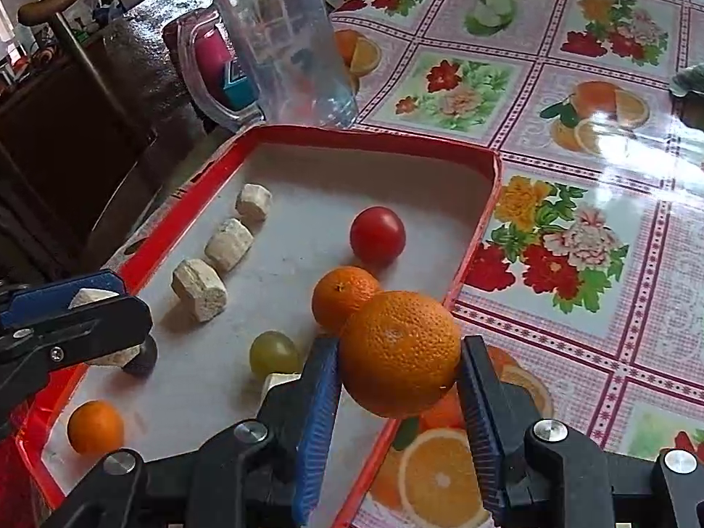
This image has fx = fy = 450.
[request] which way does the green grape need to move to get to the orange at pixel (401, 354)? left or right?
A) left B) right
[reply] B
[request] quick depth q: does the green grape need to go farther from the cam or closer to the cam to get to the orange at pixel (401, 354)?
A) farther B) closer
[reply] B
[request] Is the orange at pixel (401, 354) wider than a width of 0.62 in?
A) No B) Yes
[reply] B
